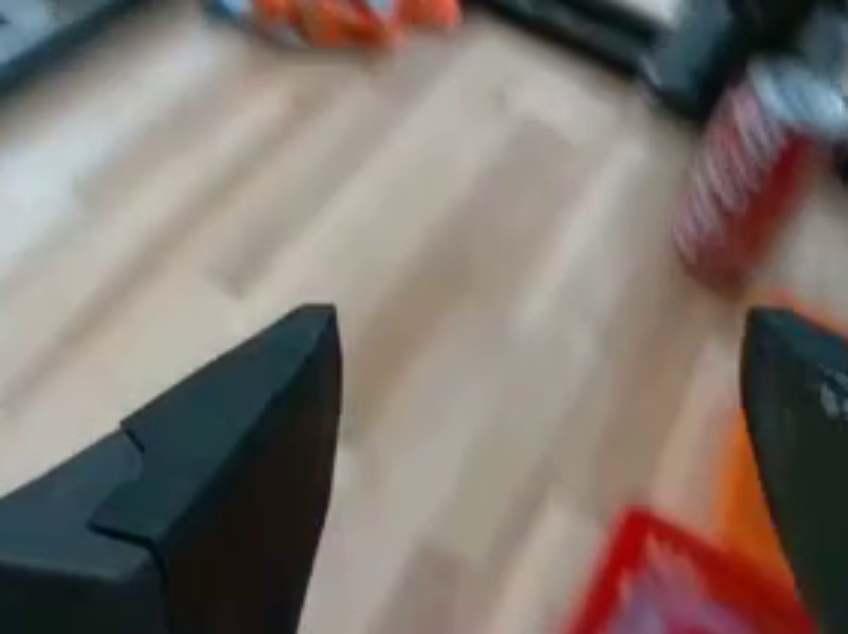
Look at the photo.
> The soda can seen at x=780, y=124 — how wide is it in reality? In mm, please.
65 mm
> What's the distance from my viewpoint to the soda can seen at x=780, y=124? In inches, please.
20.0 in
